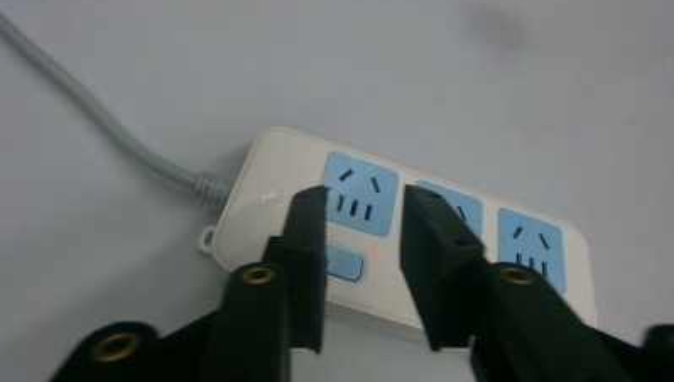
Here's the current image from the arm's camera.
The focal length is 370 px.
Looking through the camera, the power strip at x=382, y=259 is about 0.148 metres away.
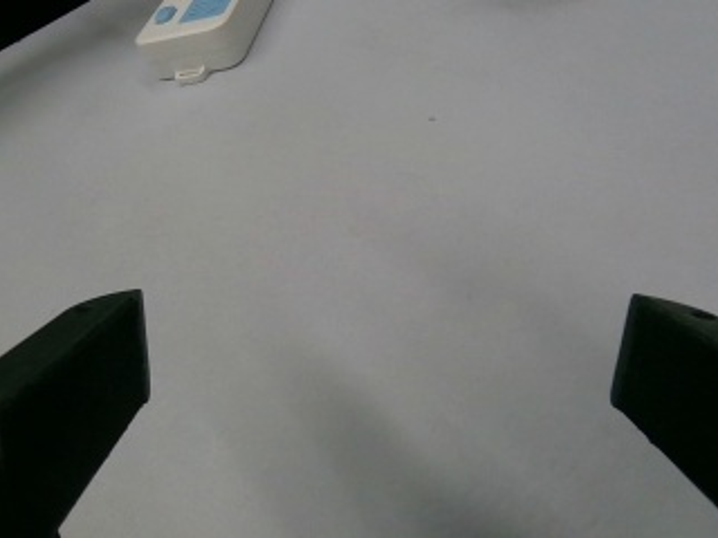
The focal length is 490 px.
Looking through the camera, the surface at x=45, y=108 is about 0.352 metres away.
